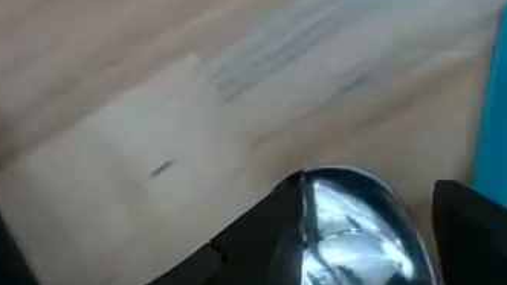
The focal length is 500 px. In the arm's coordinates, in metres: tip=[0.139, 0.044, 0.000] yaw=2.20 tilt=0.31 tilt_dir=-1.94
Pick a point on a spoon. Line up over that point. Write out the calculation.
Spoon: at (353, 262)
Where the gripper would land: (371, 198)
Error right in the image ≈ -0.004 m
Error up in the image ≈ -0.014 m
Image right, in the arm's axes = (cos(yaw), sin(yaw)) = (cos(2.20), sin(2.20)) = (-0.589, 0.808)
Image up, in the arm's axes = (-sin(yaw), cos(yaw)) = (-0.808, -0.589)
Move = error right * image right + error up * image up = -0.004 * (-0.589, 0.808) + (-0.014) * (-0.808, -0.589) = (0.014, 0.005) m
New position = tip + move = (0.139, 0.044) + (0.014, 0.005) = (0.153, 0.049) m
Length of the move = sqrt(0.014^2 + 0.005^2) = 0.015 m
Already lined up (within 0.02 m)? 0.015 < 0.02, so yes
